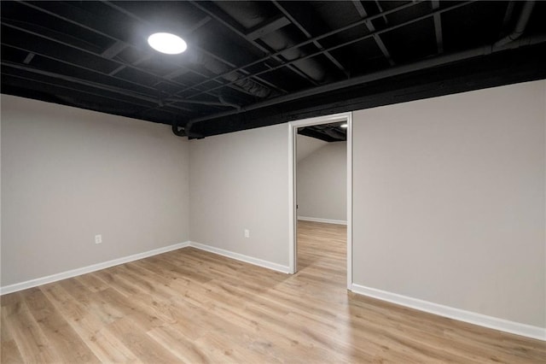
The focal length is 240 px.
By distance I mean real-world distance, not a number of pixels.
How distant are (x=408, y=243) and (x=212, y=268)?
258 centimetres

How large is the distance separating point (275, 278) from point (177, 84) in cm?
266

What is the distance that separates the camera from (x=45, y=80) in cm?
257

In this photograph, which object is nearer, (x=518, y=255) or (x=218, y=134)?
(x=518, y=255)

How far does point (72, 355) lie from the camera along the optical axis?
181cm

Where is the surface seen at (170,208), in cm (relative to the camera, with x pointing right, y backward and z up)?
(-188, -441, -48)

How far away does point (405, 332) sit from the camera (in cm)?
206

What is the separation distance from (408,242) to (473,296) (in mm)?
659

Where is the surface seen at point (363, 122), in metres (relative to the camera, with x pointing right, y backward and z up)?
(1.02, -2.72, 0.67)

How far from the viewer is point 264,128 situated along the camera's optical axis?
356cm

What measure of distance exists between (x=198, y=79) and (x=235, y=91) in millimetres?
571

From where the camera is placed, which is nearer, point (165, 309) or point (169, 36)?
point (169, 36)

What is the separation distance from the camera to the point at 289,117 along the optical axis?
3246 millimetres

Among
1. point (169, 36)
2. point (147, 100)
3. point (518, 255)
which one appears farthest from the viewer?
point (147, 100)

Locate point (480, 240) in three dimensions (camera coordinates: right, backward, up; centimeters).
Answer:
(185, -214, -52)

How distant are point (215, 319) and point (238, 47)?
248cm

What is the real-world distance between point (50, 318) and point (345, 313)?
283cm

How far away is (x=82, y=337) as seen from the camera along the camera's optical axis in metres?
2.01

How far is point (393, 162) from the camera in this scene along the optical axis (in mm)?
2549

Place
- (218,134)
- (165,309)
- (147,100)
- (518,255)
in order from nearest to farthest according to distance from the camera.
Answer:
(518,255) → (165,309) → (147,100) → (218,134)

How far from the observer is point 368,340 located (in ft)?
6.44

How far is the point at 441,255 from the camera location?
2.31 meters

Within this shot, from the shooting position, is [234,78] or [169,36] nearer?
[169,36]
